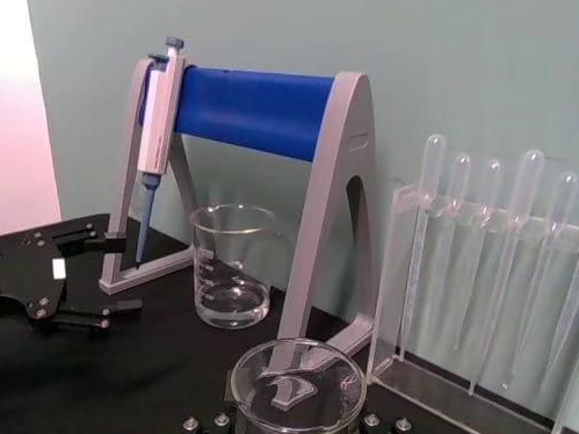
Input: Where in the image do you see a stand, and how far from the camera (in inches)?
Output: (339, 194), 14.3 inches
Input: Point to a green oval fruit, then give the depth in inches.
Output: no green oval fruit in this image
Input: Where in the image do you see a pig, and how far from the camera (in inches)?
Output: not in this picture
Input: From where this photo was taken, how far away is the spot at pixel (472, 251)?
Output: 15.8 inches
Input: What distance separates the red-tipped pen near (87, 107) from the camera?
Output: not in the image
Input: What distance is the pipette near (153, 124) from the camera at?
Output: 18.1 inches
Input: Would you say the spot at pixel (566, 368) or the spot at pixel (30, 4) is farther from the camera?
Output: the spot at pixel (30, 4)
